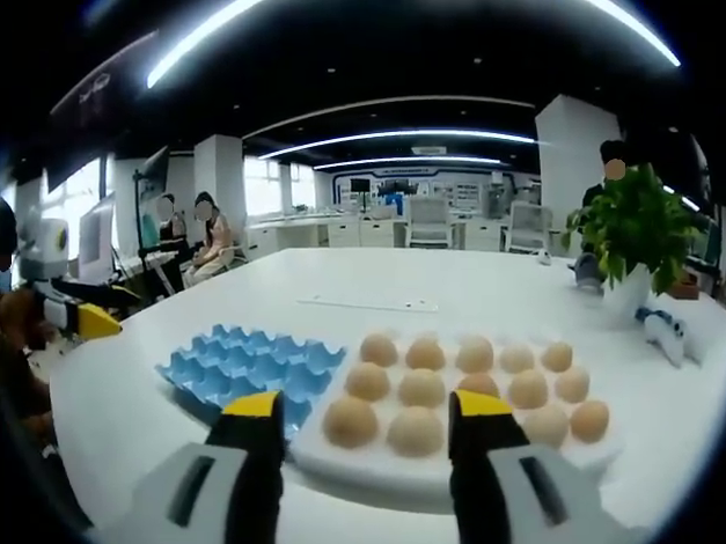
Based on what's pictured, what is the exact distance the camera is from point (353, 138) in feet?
15.329

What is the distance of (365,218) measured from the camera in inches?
107.99

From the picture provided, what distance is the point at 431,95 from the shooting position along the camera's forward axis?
279.7 centimetres

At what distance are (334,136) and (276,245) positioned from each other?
308.3 cm

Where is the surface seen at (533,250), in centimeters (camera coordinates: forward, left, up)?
(209.1, -178.0, 24.4)

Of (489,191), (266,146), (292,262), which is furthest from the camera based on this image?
(266,146)

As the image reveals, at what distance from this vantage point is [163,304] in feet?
1.660

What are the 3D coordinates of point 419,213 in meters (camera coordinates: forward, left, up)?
(2.435, -0.588, 0.612)

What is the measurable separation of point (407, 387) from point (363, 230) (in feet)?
8.365

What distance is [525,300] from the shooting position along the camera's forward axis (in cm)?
43.9

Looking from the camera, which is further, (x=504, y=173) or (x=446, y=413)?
(x=504, y=173)

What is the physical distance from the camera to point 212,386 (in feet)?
0.709

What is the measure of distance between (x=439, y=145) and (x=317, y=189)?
11.324ft

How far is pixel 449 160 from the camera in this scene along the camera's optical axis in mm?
5583

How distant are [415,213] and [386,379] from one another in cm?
241.0

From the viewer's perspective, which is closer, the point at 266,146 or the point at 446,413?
the point at 446,413

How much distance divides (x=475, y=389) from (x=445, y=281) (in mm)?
438

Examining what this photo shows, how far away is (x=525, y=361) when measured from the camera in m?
0.199

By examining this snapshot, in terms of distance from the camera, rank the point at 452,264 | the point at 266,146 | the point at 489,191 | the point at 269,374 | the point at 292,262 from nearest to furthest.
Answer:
the point at 269,374, the point at 452,264, the point at 292,262, the point at 489,191, the point at 266,146

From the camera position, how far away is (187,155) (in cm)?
362.3

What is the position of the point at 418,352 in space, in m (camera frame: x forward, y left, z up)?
(0.241, -0.058, -0.085)

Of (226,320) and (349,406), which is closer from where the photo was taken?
(349,406)

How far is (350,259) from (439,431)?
0.761 meters
